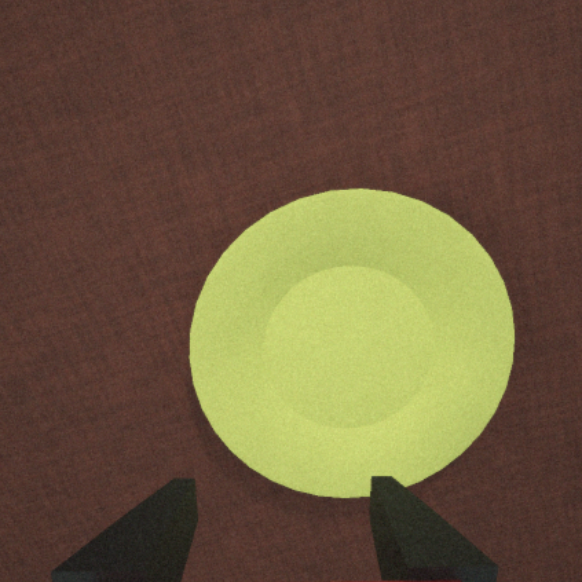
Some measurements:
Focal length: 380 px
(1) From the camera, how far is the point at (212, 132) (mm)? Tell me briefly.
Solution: About 188 mm from the camera.
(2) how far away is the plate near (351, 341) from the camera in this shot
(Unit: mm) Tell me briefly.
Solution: It's about 199 mm away.
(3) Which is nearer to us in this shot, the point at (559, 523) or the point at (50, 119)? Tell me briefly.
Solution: The point at (50, 119), it seems.
